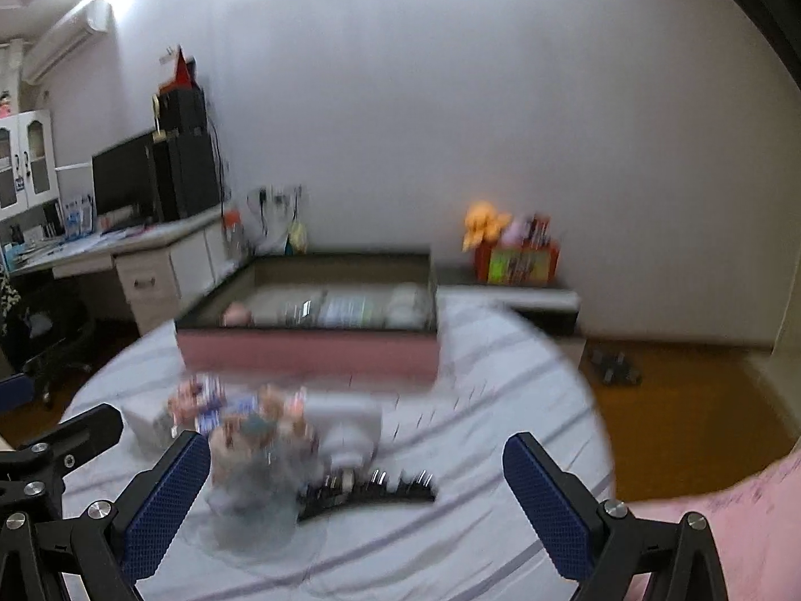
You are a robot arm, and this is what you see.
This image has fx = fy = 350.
Q: Hey, how wide's the white charger block near (347, 422)? A rough figure will do. Reply in plain English.
A: Something like 0.04 m.
Q: Which lies at a shorter distance from the camera: the white charger block near (347, 422) or the striped white cloth near (447, 592)? Reply in plain English.
A: the striped white cloth
Q: So how far away from us is the pink box near (378, 281) in this picture? A rough figure will do. Reply in plain English.
A: I'd say 0.50 m.
